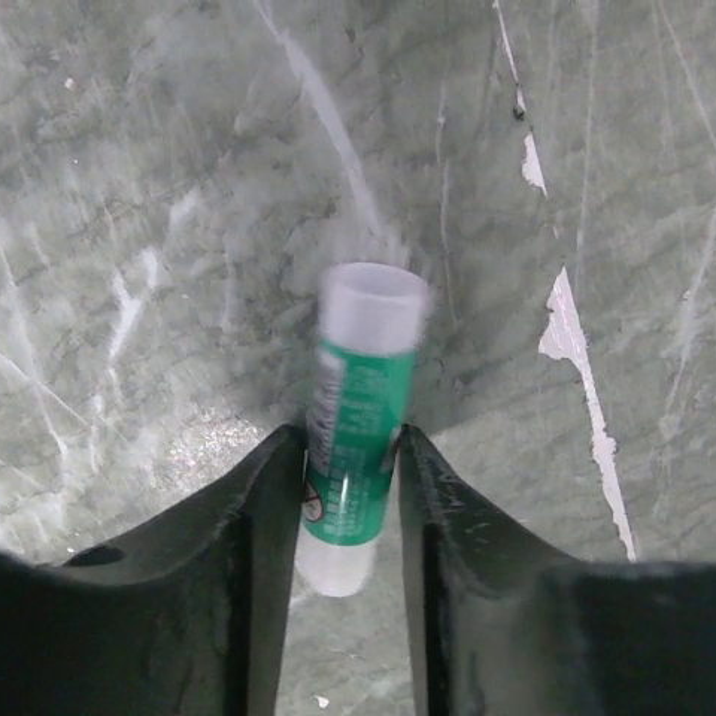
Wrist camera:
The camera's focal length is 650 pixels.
The breadth of the glue stick is about 1.8 cm.
Checking the glue stick against the small white cap located at (336, 567), the farther from the camera turns out to be the small white cap.
